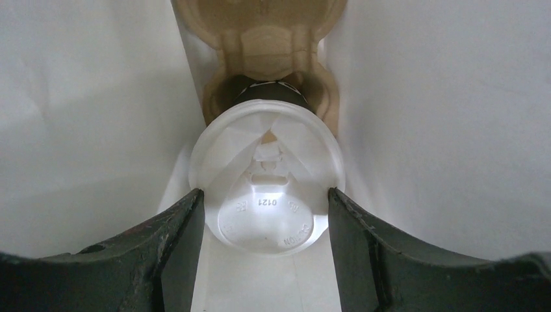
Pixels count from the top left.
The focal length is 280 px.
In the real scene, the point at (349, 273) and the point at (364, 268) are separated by 1.9 centimeters, point to point.
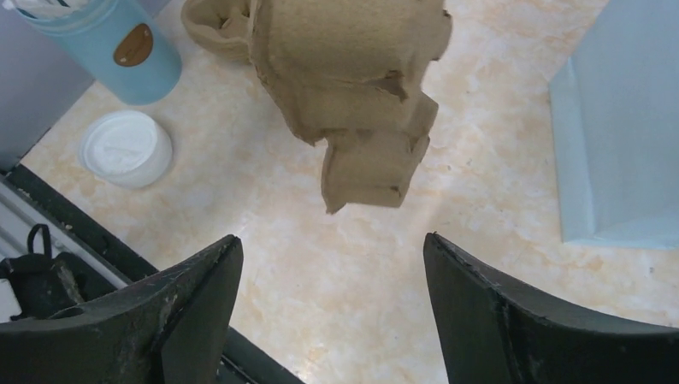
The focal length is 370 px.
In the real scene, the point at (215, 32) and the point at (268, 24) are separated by 38.6 centimeters, point to point.
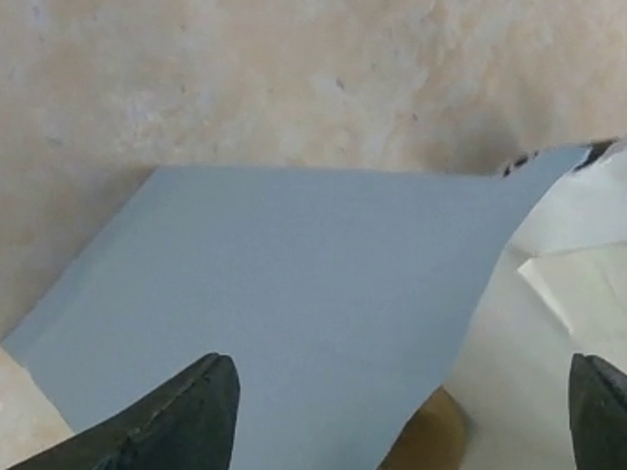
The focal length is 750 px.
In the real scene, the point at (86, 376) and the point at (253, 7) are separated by 21.7 centimeters, point to point.
